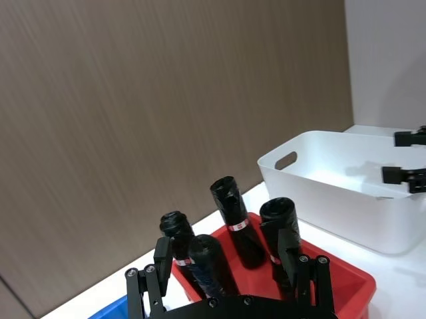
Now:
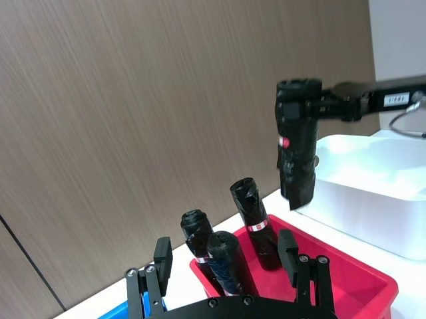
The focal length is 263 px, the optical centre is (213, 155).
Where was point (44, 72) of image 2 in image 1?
[3, 63]
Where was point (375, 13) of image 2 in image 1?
[350, 10]
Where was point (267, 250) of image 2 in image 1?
[248, 249]
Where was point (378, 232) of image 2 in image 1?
[354, 228]
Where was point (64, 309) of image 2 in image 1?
[34, 318]
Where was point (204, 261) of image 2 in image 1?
[184, 264]
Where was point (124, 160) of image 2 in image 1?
[97, 159]
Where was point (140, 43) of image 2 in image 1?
[113, 34]
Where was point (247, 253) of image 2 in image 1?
[228, 252]
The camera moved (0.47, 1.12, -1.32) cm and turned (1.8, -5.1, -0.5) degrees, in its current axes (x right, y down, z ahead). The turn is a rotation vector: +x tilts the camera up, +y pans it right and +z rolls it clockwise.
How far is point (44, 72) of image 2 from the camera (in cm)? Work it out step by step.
Same point in image 1: (3, 63)
Lens distortion: small
Without the rotation = (3, 63) rotated by (-1.8, 5.1, 0.5) degrees = (41, 76)
Parallax in y = 76 − 72 = 4 px, too small to triangulate
Estimated depth ≈ 43.8 cm
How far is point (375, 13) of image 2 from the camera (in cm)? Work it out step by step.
Same point in image 1: (350, 10)
Lens distortion: small
Without the rotation = (350, 10) rotated by (-1.8, 5.1, 0.5) degrees = (380, 15)
Parallax in x = 380 − 375 = 5 px, too small to triangulate
Estimated depth ≈ 71.4 cm
